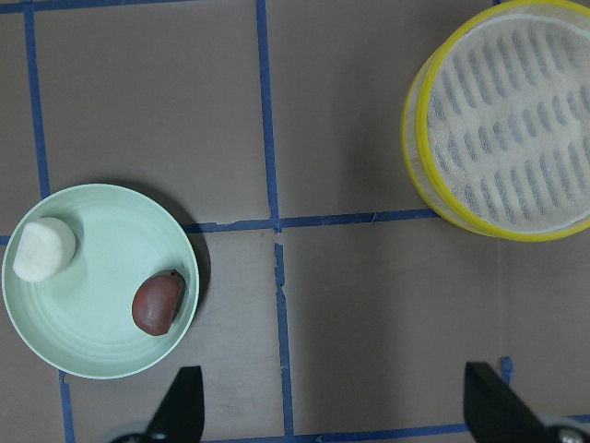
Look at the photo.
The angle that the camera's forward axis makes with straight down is 3 deg.
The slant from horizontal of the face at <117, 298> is 1 deg.
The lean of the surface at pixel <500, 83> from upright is 90 deg.
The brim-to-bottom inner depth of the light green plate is 0.022 m.
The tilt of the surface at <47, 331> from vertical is 57 deg.
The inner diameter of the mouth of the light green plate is 0.188 m.
